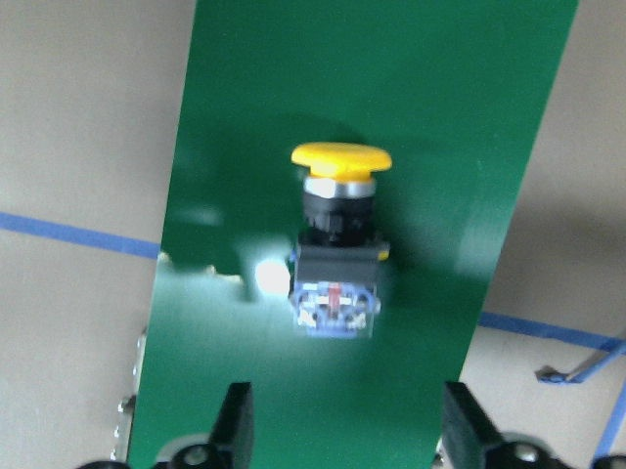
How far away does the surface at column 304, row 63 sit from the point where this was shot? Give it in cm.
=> 18.1 cm
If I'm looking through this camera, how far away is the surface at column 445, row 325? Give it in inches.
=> 8.3 in
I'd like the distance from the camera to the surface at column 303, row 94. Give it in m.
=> 0.183 m
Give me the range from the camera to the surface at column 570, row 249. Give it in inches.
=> 11.0 in
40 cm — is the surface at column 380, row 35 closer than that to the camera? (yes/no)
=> Yes
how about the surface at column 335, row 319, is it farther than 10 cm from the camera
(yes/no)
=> Yes
